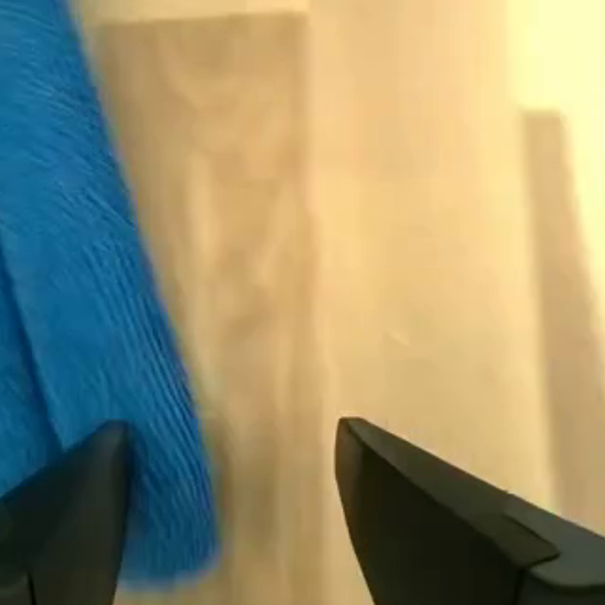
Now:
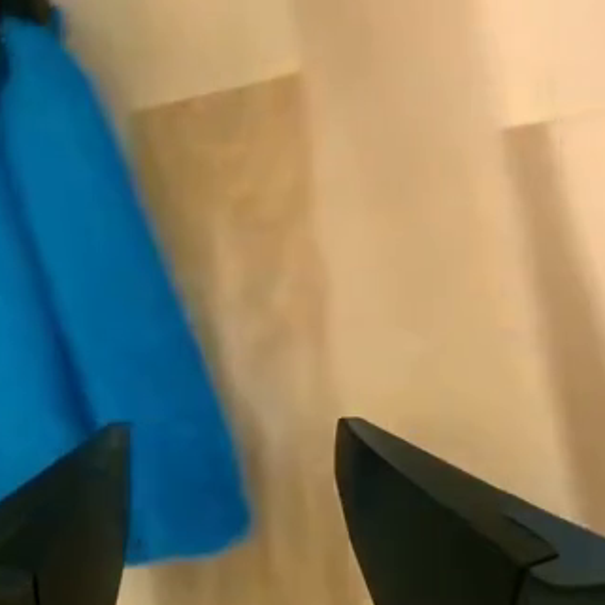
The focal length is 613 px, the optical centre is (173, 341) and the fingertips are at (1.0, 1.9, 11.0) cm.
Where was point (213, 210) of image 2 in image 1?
[193, 156]
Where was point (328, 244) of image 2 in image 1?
[322, 214]
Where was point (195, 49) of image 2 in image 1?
out of view
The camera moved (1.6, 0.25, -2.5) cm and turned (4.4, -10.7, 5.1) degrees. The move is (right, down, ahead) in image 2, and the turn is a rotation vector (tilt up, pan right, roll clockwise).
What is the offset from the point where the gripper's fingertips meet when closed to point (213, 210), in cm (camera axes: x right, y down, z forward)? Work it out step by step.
In image 1: (193, 156)
Lens distortion: small
Without the rotation = (193, 156) rotated by (-4.4, 10.7, -5.1) degrees = (293, 197)
Disparity in x = 293 - 213 = 80 px
Pixels from centre = 293 - 173 = 120 px
Depth = (focal length * move right - pixels from centre * move ahead) / disparity = (613 * 1.6 - 120 * (-2.5)) / 80 = (980.8 - (-300)) / 80 = 1280.8 / 80 = 16.0 cm
Right of the camera = (x - centre x) * depth / focal length = (213 - 173) * 16.0 / 613 = 1.0 cm
Down from the camera = (y - centre y) * depth / focal length = (210 - 341) * 16.0 / 613 = -3.4 cm
From the fingertips = (right, down, depth) - fingertips = (1.0, -3.4, 16.0) - (1.0, 1.9, 11.0) = (0.0, -5.3, 5.0) cm
Would the fingertips close on that exact spot? no
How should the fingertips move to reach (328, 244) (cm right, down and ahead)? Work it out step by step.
In image 1: (322, 214)
Lens distortion: small
Without the rotation = (322, 214) rotated by (-4.4, 10.7, -5.1) degrees = (437, 237)
Disparity in x = 437 - 328 = 109 px
Pixels from centre = 437 - 173 = 264 px
Depth = (focal length * move right - pixels from centre * move ahead) / disparity = (613 * 1.6 - 264 * (-2.5)) / 109 = (980.8 - (-660)) / 109 = 1640.8 / 109 = 15.1 cm
Right of the camera = (x - centre x) * depth / focal length = (328 - 173) * 15.1 / 613 = 3.8 cm
Down from the camera = (y - centre y) * depth / focal length = (244 - 341) * 15.1 / 613 = -2.4 cm
From the fingertips = (right, down, depth) - fingertips = (3.8, -2.4, 15.1) - (1.0, 1.9, 11.0) = (2.8, -4.3, 4.1) cm
Would the fingertips close on that exact spot? no
